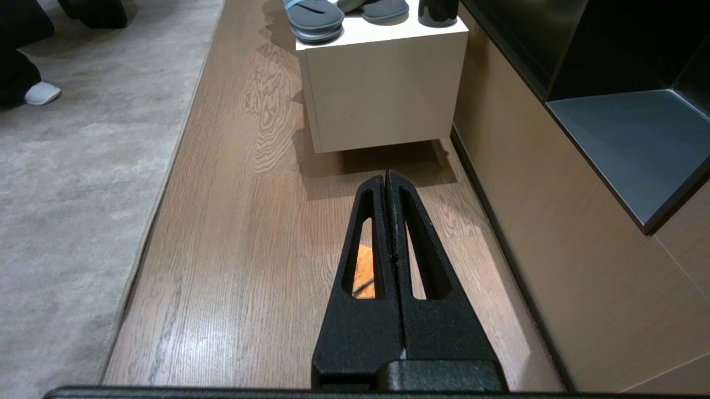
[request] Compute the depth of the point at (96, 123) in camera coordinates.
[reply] about 1.321 metres
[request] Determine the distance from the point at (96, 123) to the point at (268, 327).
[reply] about 1.082 metres
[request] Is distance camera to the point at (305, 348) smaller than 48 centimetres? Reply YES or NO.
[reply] NO
